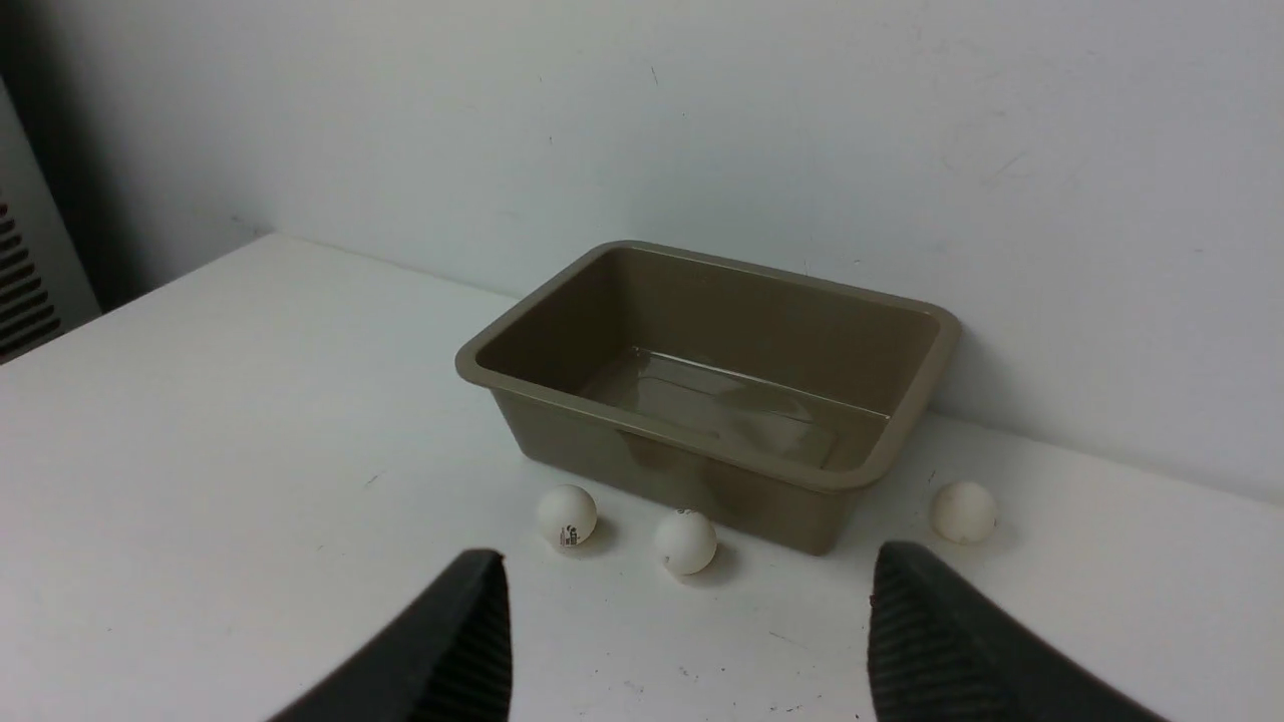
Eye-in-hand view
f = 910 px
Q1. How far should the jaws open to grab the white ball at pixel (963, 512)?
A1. 40mm

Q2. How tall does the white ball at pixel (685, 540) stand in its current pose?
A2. 38mm

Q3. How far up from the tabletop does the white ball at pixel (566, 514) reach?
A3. 35mm

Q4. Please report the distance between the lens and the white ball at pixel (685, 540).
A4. 554mm

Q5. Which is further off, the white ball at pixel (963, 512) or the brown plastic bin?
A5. The brown plastic bin

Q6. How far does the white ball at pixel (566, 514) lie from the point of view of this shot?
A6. 581mm

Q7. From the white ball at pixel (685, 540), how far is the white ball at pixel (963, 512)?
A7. 176mm

